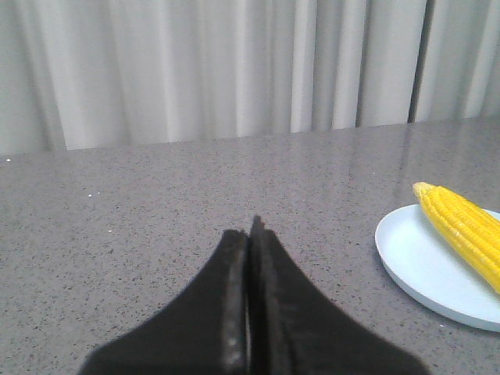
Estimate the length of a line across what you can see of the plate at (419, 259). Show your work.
Physical span ≈ 14.8 cm
Edges: (383, 217), (484, 329)
Apparent span = √((484 − 383)² + (329 − 217)²) = 151 px
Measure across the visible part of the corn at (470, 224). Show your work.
Physical span ≈ 5.0 cm
Edges: (450, 244), (484, 211)
Apparent span = √((484 − 450)² + (244 − 211)²) = 47 px
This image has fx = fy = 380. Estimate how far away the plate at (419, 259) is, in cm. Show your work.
Depth = focal length × physical span ÷ apparent span = 380 × 14.8 ÷ 151 = 37.2 cm
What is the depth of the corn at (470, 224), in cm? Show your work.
Depth = focal length × physical span ÷ apparent span = 380 × 5.0 ÷ 47 = 40.4 cm
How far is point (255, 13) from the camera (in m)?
0.652
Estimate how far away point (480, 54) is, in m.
0.752
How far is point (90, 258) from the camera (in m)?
0.415
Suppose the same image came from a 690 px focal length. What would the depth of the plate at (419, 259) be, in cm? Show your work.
Depth = focal length × physical span ÷ apparent span = 690 × 14.8 ÷ 151 = 67.6 cm
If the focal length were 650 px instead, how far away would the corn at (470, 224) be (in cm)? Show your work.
Depth = focal length × physical span ÷ apparent span = 650 × 5.0 ÷ 47 = 69.1 cm
